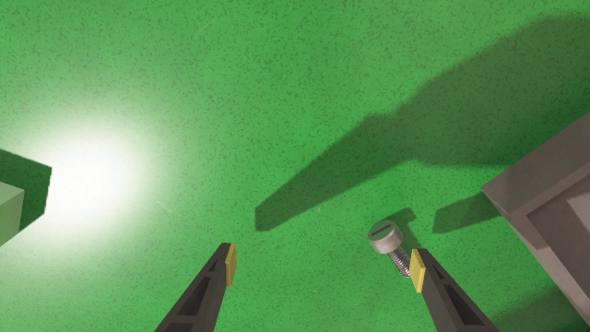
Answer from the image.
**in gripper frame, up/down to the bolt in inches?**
Up 0.2 in

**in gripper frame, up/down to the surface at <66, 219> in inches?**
Up 0.3 in

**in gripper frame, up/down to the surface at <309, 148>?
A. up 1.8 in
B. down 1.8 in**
A

